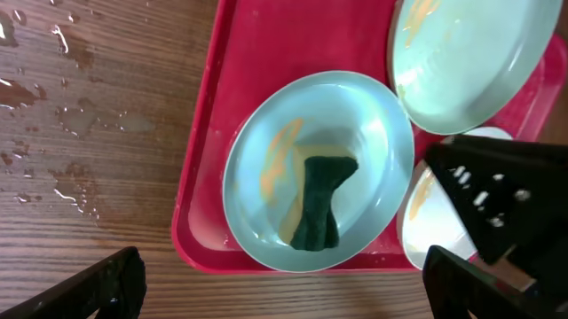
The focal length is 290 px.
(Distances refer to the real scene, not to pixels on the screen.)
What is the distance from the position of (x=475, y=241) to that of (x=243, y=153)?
167 millimetres

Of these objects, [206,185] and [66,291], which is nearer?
[66,291]

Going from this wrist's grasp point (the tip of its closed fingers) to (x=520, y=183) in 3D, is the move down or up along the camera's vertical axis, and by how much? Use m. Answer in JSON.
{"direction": "up", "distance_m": 0.022}

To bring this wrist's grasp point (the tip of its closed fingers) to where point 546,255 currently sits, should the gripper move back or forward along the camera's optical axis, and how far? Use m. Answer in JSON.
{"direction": "forward", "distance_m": 0.046}

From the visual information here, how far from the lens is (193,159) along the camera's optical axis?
0.209 meters

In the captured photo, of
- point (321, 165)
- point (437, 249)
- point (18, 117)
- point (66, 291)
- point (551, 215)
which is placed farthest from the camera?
point (321, 165)

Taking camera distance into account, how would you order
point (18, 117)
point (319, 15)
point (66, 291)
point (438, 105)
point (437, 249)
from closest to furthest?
point (66, 291)
point (437, 249)
point (18, 117)
point (319, 15)
point (438, 105)

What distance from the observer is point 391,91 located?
0.790ft

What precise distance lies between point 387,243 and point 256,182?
7.17 inches

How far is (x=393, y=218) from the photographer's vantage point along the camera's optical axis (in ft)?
1.049

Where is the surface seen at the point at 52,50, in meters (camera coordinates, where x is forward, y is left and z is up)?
(0.169, 0.138, 0.066)

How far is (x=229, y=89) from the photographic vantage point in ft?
0.696

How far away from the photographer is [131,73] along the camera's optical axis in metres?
0.188

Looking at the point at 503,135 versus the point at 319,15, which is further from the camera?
the point at 503,135

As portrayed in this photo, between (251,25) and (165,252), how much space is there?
189mm

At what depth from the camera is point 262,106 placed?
22.0 cm

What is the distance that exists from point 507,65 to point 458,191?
19.9 centimetres

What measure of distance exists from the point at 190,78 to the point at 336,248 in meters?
0.209

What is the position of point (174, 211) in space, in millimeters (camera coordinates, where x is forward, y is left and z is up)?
(226, 87, -40)

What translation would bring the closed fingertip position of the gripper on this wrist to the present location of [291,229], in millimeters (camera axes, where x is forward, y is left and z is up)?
(175, -7, -31)

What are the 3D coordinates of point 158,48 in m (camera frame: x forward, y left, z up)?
(0.189, 0.084, 0.074)

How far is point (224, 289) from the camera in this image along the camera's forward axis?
26.8 centimetres

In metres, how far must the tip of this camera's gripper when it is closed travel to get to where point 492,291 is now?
0.057

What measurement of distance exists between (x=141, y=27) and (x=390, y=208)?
26.8 centimetres

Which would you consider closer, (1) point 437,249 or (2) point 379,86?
(1) point 437,249

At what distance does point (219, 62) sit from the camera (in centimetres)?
20.3

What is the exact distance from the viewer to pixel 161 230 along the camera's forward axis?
22.8 cm
